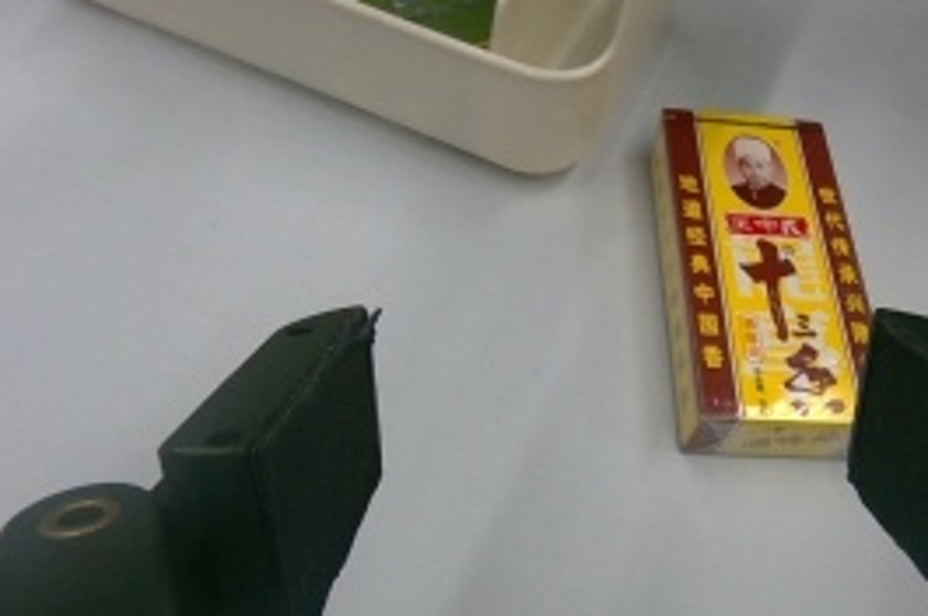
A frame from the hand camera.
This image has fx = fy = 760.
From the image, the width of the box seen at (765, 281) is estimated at 0.061m.
